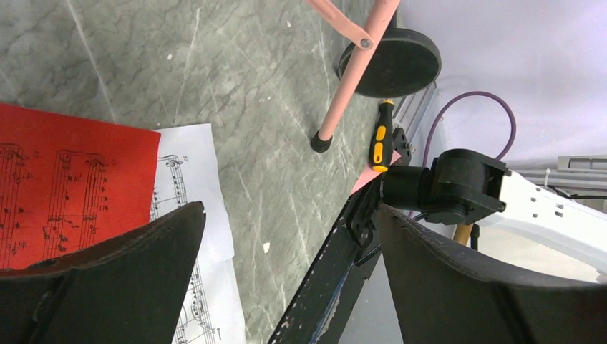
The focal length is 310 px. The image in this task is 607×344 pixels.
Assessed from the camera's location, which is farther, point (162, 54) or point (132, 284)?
point (162, 54)

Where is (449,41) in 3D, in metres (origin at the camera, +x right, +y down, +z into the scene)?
(0.261, -0.235, 0.546)

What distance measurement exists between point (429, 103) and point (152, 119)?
1.762 feet

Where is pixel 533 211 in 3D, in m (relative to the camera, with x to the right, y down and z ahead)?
(0.260, 0.042, 0.344)

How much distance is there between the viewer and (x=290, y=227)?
0.321 metres

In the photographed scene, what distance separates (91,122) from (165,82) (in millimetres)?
56

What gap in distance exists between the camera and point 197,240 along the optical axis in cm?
14.2

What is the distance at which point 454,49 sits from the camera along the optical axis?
55.1cm

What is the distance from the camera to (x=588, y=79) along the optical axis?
48.1 centimetres

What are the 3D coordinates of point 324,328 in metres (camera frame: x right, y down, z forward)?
(0.026, 0.185, 0.369)

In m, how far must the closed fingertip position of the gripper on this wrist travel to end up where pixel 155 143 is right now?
0.116

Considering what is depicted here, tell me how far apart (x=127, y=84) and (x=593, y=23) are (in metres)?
0.592

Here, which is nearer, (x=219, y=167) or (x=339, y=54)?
(x=219, y=167)

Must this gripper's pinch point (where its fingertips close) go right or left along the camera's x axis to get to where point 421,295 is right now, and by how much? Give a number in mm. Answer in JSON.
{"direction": "right", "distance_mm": 43}

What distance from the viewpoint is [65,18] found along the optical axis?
0.559 feet

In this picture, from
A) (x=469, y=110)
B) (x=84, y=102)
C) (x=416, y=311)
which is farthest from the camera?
(x=469, y=110)

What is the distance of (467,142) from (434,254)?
0.681 m

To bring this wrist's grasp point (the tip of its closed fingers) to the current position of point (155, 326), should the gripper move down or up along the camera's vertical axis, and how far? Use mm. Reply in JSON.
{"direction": "down", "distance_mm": 33}

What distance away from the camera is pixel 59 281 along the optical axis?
0.061 m

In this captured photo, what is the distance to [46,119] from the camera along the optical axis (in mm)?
165

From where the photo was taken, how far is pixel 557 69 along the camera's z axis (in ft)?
1.615

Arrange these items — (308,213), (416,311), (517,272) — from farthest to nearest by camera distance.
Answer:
(308,213) → (416,311) → (517,272)

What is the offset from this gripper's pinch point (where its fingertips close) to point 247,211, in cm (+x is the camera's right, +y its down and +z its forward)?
(-4.3, 1.6, 12.7)

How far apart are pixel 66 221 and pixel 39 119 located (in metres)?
0.057

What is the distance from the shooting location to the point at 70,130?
17.2 cm

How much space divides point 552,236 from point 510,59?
1.061ft
